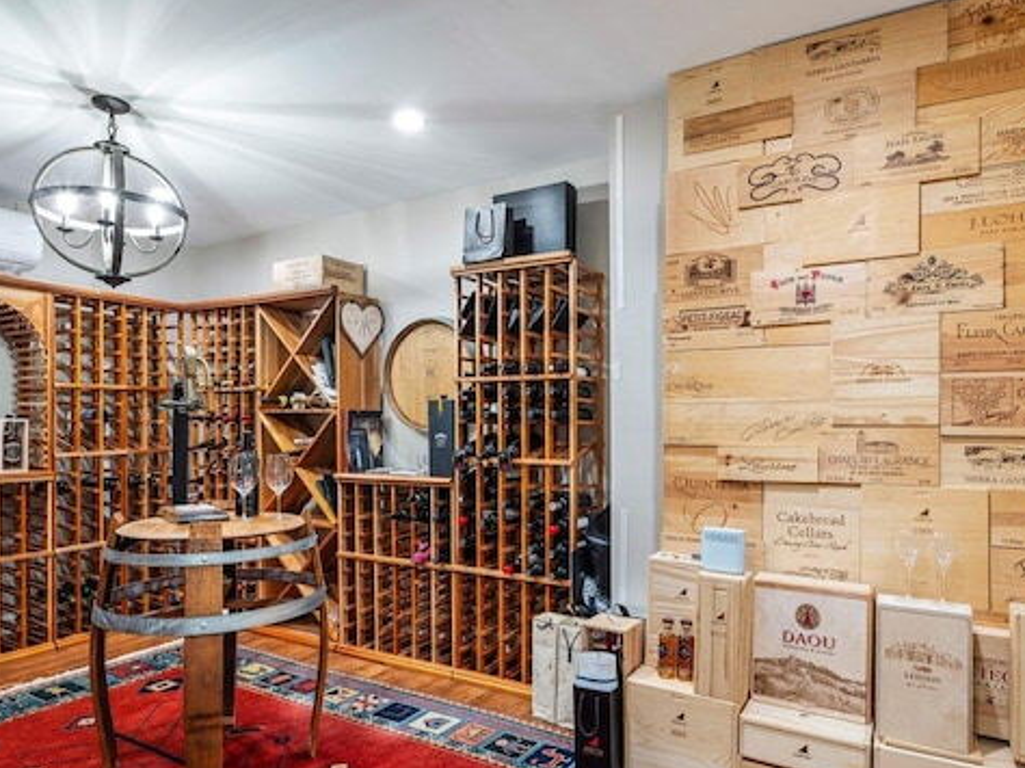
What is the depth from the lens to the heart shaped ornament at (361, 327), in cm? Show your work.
Edges: (361, 300), (361, 355)
True size parallel to the image plane ~ 33.4 cm
Size in the image = 355 - 300 = 55 px
Focal length ~ 700 px
Distance = focal length * true size / size in the image = 700 * 33.4 / 55 = 425.1 cm
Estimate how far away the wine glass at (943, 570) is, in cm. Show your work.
Edges: (943, 533), (943, 601)
True size parallel to the image plane ~ 21.7 cm
Size in the image = 601 - 533 = 68 px
Distance = focal length * true size / size in the image = 700 * 21.7 / 68 = 223.4 cm
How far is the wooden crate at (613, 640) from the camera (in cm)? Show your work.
Edges: (579, 643), (644, 643)
True size parallel to the image plane ~ 24.3 cm
Size in the image = 644 - 579 = 65 px
Distance = focal length * true size / size in the image = 700 * 24.3 / 65 = 261.7 cm
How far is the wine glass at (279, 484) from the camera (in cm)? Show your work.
Edges: (278, 453), (278, 512)
True size parallel to the image plane ~ 22.9 cm
Size in the image = 512 - 453 = 59 px
Distance = focal length * true size / size in the image = 700 * 22.9 / 59 = 271.7 cm
